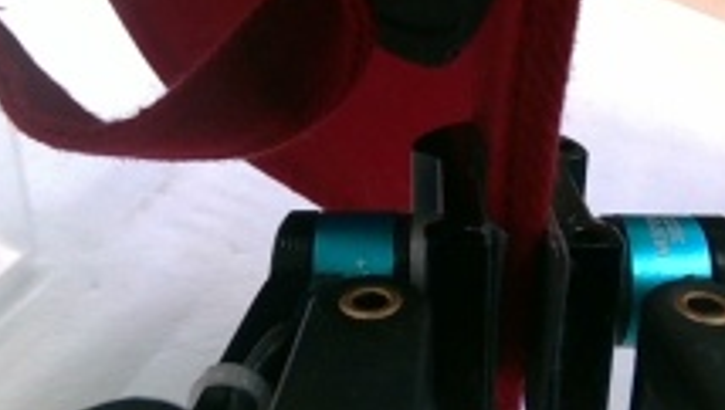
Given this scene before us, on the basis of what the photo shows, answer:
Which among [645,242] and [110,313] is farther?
[110,313]

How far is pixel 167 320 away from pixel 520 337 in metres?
0.183

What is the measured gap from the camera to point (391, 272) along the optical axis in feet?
0.273

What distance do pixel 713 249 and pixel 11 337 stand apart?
8.64 inches

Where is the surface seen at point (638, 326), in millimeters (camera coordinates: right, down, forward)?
(29, 12, 75)

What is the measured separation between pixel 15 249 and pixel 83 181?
47mm

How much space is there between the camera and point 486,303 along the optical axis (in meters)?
0.082

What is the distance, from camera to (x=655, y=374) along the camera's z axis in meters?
0.070

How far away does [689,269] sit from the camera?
0.079m

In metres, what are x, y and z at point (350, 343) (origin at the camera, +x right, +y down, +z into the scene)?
(-0.001, 0.012, 0.066)

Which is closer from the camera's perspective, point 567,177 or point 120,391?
point 567,177

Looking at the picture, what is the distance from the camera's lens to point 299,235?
8.7 centimetres

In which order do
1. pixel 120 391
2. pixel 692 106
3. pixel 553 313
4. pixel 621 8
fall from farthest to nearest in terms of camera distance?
pixel 621 8 → pixel 692 106 → pixel 120 391 → pixel 553 313

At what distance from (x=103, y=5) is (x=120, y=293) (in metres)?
0.185

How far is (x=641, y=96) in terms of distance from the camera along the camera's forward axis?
0.403 m

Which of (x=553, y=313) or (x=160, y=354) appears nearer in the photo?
(x=553, y=313)

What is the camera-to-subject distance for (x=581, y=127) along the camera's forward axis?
37.0 cm

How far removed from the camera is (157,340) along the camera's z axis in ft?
0.806

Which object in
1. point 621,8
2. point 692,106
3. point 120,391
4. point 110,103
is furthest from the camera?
point 621,8

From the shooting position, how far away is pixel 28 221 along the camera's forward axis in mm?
250

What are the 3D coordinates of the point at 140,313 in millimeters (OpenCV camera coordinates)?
(-72, 35, 252)

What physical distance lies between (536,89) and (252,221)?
0.219 m
